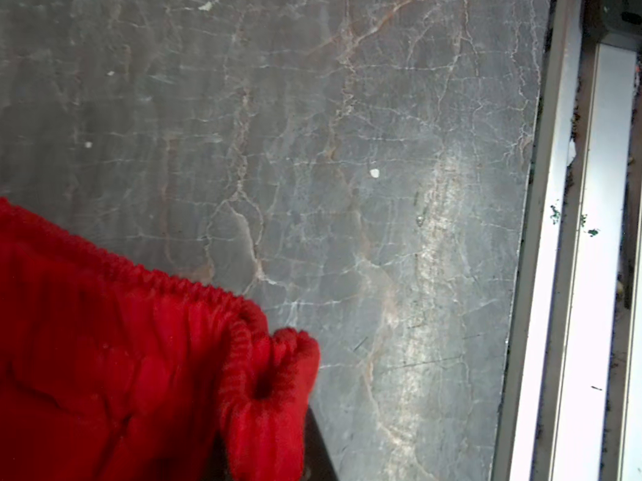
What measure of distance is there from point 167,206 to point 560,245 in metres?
0.198

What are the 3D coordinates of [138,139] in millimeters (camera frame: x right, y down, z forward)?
(-95, -49, 199)

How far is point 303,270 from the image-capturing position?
8.07 inches

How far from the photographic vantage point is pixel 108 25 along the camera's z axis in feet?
0.663

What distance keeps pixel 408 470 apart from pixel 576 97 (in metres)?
0.198

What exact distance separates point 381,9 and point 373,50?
2.4 centimetres

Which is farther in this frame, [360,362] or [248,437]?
[360,362]

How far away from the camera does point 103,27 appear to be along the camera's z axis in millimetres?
202

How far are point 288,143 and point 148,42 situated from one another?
0.093 meters

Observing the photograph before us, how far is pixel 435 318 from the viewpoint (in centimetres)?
21.2

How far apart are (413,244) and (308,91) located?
9.2 centimetres

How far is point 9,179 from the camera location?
0.188m

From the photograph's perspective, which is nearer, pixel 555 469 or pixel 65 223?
pixel 65 223

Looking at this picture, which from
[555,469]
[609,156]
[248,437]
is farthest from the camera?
[609,156]

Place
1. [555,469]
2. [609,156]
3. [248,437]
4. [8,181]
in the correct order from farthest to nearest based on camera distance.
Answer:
[609,156], [555,469], [8,181], [248,437]

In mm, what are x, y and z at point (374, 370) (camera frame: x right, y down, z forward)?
(23, 56, 206)

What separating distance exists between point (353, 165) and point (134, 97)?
120 millimetres

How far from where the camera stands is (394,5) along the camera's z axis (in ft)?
0.743

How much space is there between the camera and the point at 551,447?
0.703 feet

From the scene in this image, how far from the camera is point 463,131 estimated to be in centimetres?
22.4

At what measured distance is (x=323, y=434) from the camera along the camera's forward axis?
0.199 m

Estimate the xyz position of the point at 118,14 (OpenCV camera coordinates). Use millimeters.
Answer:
(-112, -116, 204)

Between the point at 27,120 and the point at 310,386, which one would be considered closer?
the point at 310,386
